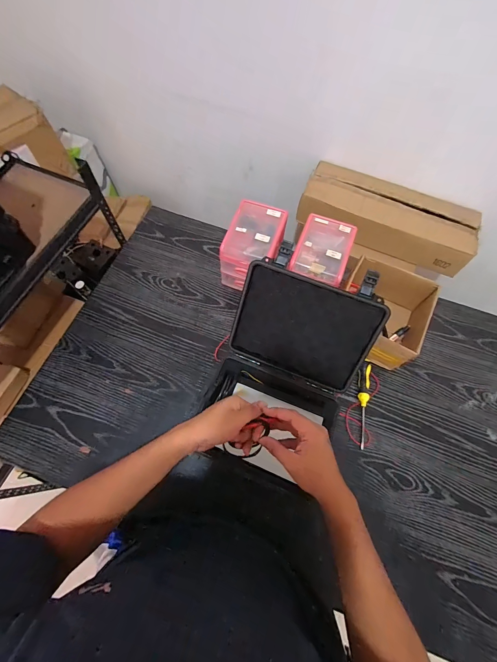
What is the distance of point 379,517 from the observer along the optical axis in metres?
0.63

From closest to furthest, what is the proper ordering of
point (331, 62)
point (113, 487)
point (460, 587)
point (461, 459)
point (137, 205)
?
point (113, 487) → point (460, 587) → point (461, 459) → point (331, 62) → point (137, 205)

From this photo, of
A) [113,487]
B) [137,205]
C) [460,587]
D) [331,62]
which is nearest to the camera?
[113,487]

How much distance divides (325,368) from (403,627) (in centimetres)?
38.6

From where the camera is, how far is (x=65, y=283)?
1.00m

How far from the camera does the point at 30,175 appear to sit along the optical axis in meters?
0.87

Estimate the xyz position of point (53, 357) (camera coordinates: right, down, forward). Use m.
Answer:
(-0.494, 0.067, 0.747)

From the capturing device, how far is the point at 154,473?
42.2cm

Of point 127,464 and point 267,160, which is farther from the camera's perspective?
point 267,160

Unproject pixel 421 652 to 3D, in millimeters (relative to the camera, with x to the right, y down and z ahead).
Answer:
(198, 369, 337)

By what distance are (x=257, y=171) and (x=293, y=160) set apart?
18.0 cm

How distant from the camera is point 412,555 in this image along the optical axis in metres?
0.61

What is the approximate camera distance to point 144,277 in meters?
0.85

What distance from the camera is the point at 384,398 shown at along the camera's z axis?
2.369 feet

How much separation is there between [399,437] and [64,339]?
2.843 ft

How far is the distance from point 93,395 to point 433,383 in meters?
0.85

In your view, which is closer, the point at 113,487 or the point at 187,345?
the point at 113,487

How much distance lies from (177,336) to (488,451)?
81.2 cm

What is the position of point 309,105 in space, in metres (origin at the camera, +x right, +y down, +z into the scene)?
(0.248, -0.924, 1.203)

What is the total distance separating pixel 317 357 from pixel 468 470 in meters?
0.45

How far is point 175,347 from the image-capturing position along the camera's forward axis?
30.66 inches

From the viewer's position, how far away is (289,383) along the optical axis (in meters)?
0.66

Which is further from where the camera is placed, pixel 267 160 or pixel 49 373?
pixel 267 160
